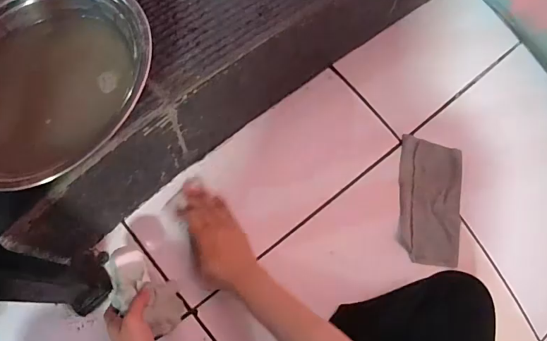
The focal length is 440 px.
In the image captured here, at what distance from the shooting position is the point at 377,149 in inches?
25.35

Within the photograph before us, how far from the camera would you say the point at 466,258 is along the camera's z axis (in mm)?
602

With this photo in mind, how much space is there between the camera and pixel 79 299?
0.531 metres

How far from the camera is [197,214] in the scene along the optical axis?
0.563 m

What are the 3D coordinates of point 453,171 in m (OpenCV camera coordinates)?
(0.281, -0.009, 0.640)

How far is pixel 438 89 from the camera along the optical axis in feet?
2.249

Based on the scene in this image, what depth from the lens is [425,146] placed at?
64.9cm

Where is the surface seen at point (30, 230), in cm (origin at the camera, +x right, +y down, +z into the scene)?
(-26.0, 5.6, 41.4)

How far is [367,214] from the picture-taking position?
611 mm

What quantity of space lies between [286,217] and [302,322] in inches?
7.66

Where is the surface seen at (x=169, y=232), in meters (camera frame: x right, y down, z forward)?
(-0.143, 0.085, 0.582)

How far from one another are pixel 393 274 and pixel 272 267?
0.564ft

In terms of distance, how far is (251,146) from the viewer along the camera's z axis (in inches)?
24.88

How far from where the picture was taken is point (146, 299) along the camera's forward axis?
1.568ft
